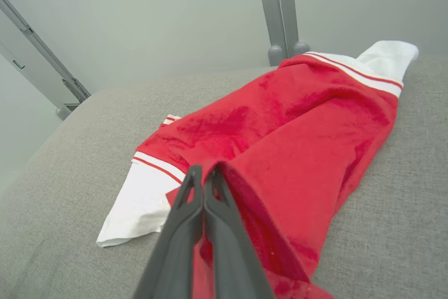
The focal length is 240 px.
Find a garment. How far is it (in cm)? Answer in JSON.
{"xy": [294, 131], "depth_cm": 23.0}
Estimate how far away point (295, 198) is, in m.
0.195
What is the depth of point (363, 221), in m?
0.191
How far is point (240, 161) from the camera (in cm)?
22.0
